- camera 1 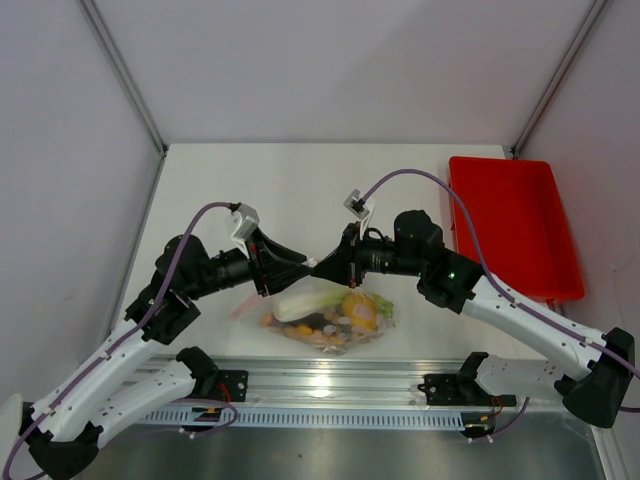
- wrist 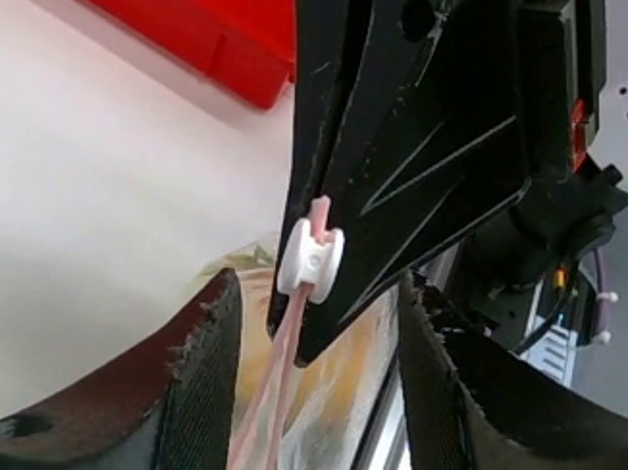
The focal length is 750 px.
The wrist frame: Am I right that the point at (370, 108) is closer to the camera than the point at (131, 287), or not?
yes
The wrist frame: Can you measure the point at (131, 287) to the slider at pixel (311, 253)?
0.359 m
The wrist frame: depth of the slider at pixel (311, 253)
0.169 m
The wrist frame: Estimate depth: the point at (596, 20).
0.183 m
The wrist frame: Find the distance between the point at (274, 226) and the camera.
0.575 m
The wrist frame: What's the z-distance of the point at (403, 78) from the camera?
0.164 m
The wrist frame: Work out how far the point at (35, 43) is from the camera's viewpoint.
0.597 m
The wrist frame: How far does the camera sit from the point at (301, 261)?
0.167 m
